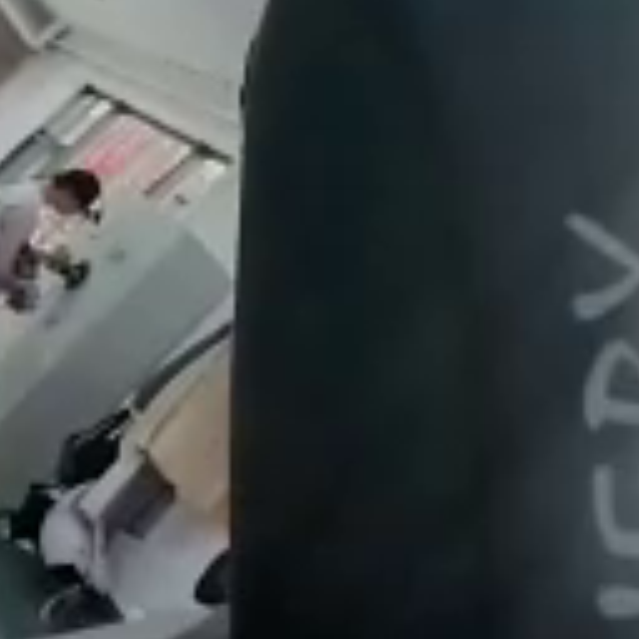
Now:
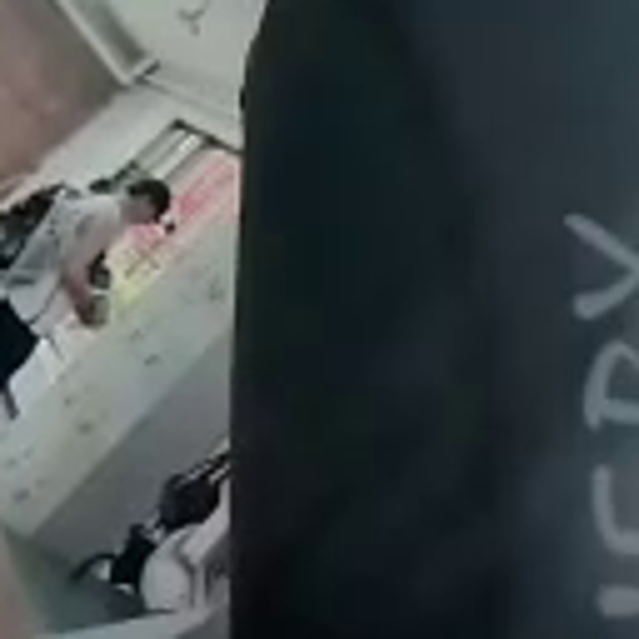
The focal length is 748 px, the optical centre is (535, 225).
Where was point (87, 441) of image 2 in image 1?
out of view
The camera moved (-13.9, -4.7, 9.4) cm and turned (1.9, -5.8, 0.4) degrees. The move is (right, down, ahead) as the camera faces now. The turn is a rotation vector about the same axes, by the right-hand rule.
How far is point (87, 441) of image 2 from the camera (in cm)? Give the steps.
Match in image 1: out of view, so can't triangulate
Depth by eye: about 306.2 cm
